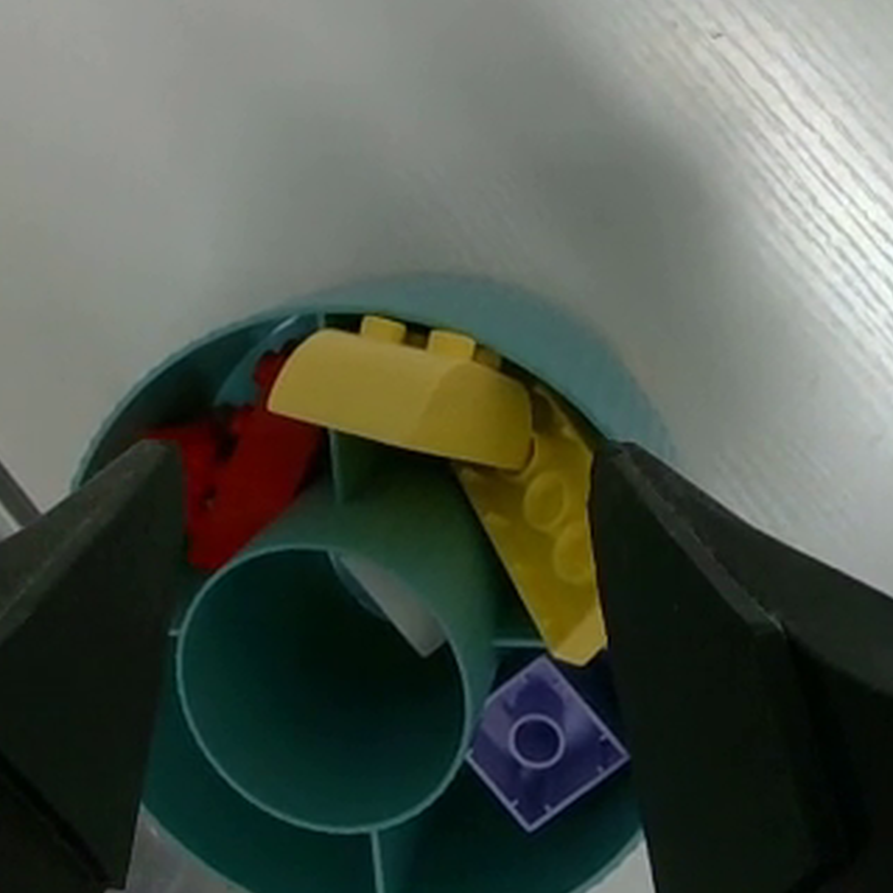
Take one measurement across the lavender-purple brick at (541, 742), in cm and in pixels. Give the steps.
Actual span ≈ 3.1 cm
Edge pixels: (487, 787), (589, 704)
Span in the image = √((589 − 487)² + (787 − 704)²) = 132 px
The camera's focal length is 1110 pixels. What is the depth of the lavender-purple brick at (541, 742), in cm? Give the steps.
Depth = focal length × actual span / span in the image = 1110 × 3.1 / 132 = 26.1 cm
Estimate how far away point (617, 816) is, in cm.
24.6
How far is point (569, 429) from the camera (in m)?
0.240
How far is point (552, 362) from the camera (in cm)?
23.1
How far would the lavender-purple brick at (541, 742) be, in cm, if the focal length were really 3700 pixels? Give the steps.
Depth = focal length × actual span / span in the image = 3700 × 3.1 / 132 = 86.9 cm
